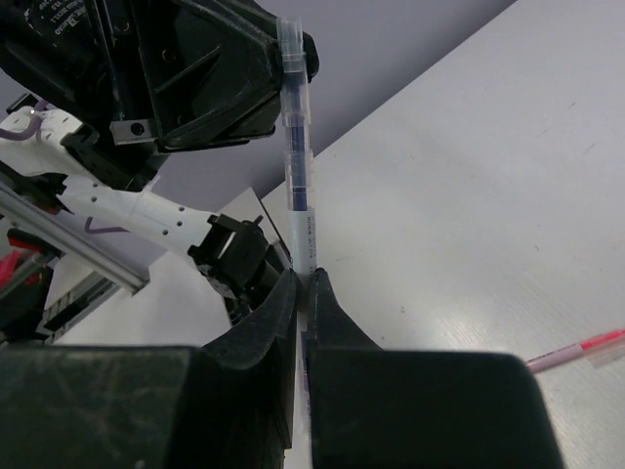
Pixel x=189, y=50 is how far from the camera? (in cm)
I'd estimate 16cm.
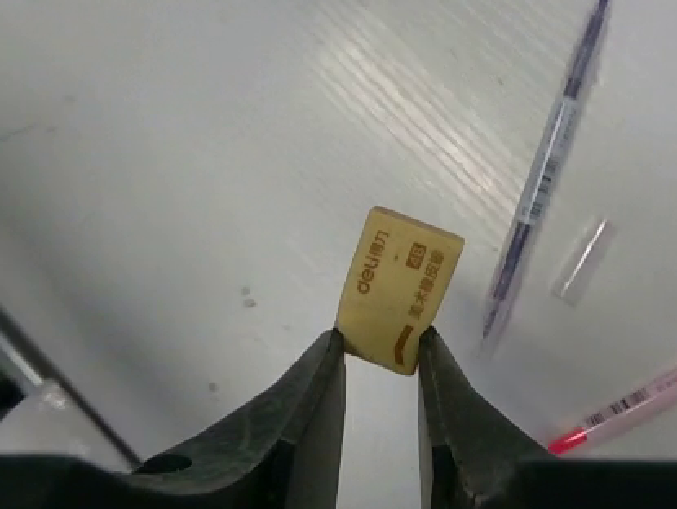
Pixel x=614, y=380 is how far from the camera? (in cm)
I'd estimate 23cm.
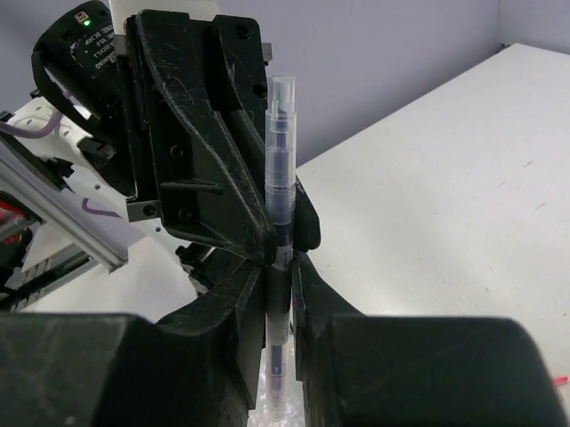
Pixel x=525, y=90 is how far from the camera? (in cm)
I'd estimate 65cm.
